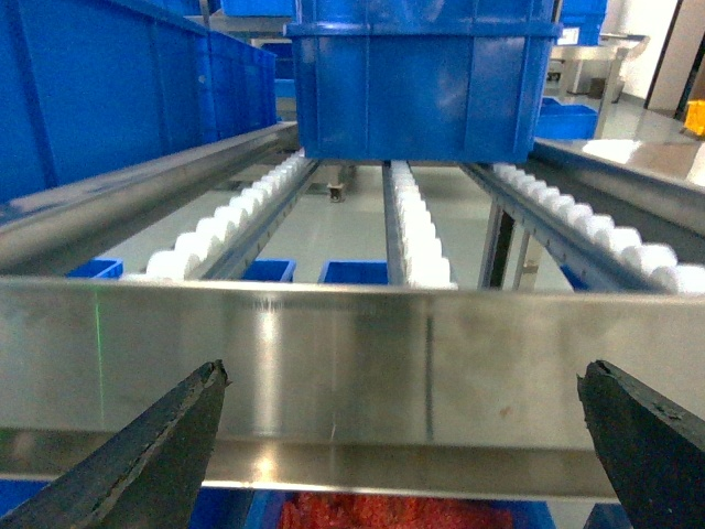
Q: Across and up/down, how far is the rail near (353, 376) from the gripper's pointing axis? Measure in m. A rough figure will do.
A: left: 0.01 and down: 0.06
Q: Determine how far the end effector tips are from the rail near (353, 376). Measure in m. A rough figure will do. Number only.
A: 0.08
